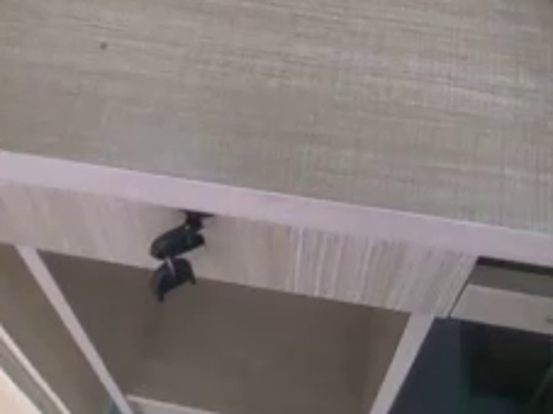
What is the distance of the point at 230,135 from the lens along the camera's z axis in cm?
37.1

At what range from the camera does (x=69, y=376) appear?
2.639 feet

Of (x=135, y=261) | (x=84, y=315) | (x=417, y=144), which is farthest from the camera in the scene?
(x=84, y=315)

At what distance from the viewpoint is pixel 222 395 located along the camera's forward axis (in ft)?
2.977

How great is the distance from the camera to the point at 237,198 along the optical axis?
365 millimetres

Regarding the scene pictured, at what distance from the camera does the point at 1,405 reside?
777 millimetres

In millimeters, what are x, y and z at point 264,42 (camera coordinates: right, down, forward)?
(-7, -82, 399)

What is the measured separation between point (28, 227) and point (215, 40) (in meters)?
0.168

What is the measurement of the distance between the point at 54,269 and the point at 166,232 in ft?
0.638

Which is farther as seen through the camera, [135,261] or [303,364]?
[303,364]

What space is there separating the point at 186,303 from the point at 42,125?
0.606m

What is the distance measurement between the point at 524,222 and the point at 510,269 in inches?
3.65

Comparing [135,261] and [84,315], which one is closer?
[135,261]

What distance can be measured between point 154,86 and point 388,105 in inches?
4.45

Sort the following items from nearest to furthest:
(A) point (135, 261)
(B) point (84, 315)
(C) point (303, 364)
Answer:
(A) point (135, 261) → (B) point (84, 315) → (C) point (303, 364)

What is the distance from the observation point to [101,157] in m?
0.364

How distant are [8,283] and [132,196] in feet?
0.923

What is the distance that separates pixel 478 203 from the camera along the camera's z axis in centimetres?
35.8

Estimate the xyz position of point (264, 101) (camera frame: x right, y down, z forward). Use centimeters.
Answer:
(-0.7, -5.0, 38.1)

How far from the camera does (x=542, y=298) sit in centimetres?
44.3

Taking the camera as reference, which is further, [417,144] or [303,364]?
[303,364]

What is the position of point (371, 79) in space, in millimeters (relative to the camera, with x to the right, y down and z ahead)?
(45, -62, 390)

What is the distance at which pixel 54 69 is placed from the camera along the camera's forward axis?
1.273ft
